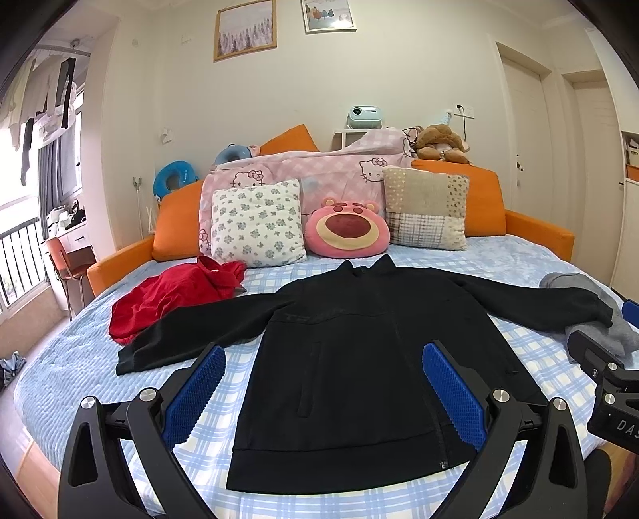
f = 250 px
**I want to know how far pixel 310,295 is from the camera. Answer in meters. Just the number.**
0.637

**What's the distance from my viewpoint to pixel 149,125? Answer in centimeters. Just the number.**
116.9

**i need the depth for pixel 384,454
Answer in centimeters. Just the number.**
23.3

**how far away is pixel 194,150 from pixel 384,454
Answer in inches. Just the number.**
67.8

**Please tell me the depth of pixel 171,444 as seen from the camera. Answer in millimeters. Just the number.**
56

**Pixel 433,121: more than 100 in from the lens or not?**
no

